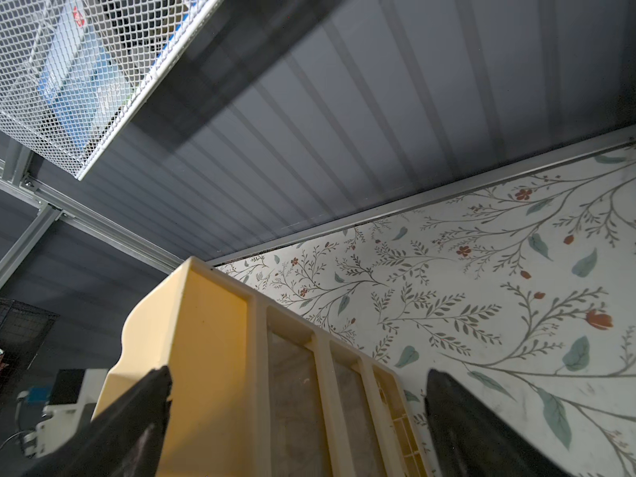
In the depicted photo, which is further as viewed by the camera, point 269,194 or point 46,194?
point 46,194

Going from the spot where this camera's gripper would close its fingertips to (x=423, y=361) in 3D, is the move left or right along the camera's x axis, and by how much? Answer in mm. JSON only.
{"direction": "right", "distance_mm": 125}

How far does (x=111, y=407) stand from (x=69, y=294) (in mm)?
828

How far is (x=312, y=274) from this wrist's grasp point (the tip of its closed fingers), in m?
0.396

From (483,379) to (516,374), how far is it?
0.028 metres

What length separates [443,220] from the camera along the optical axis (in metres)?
0.386

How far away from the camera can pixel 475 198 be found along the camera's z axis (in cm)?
37.4

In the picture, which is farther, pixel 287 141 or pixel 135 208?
pixel 135 208

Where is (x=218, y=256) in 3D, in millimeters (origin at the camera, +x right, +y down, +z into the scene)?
(-311, 52, 812)

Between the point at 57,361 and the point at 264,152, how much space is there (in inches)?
27.28

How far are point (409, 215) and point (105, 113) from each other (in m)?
0.419

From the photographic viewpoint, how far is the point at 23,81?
0.284m

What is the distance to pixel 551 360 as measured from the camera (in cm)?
25.7

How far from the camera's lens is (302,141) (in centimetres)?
42.4

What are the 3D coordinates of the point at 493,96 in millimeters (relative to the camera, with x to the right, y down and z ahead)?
(209, -159, 332)

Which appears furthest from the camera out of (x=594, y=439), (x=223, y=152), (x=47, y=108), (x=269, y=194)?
(x=269, y=194)

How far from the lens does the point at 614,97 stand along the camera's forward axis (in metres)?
0.317

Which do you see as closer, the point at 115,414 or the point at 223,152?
the point at 115,414

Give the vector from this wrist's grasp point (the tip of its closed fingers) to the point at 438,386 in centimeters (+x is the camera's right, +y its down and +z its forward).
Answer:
(4.8, 0.0, 0.3)

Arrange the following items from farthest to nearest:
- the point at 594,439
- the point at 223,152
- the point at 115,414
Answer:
the point at 223,152 > the point at 594,439 > the point at 115,414

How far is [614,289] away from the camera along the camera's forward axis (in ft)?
0.837

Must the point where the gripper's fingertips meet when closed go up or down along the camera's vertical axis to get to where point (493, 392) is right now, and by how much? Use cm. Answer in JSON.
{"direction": "down", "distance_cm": 8.9}

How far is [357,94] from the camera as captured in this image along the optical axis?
1.150ft

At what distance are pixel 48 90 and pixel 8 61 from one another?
3.7cm

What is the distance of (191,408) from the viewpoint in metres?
0.106

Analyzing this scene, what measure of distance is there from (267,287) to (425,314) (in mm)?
316

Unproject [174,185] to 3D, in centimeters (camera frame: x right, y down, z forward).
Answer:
(-31.2, -10.9, 56.0)
